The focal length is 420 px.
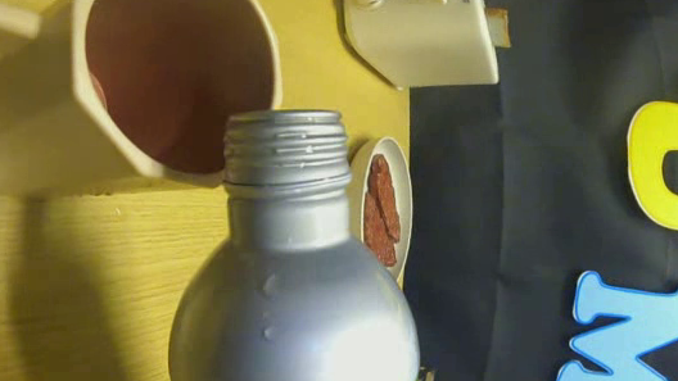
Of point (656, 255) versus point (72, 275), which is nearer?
point (72, 275)

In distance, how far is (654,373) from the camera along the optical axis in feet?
1.86

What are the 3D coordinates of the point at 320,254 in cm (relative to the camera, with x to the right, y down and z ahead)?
(-0.4, 1.5, 8.4)

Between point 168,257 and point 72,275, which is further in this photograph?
point 168,257

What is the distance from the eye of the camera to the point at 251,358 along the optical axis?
7.1cm

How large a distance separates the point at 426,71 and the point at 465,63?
5.5 centimetres

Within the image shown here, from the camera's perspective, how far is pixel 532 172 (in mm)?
707

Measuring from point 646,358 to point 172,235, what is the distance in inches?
32.38

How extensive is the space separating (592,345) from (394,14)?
690 mm

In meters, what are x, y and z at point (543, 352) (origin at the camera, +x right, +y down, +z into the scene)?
(0.386, 0.312, 0.655)

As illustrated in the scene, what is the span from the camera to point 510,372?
0.67m

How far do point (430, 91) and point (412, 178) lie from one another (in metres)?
0.20

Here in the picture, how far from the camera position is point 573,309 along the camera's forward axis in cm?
64.9

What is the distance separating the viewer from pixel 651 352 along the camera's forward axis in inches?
22.79

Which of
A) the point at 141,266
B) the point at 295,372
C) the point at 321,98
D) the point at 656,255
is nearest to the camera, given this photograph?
the point at 295,372

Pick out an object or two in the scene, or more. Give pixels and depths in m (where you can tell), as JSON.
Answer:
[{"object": "cream cup", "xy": [114, 81]}, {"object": "capless silver bottle", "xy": [295, 358], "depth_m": 0.071}]

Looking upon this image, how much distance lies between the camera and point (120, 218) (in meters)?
0.22

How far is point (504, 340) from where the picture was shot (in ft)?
2.24
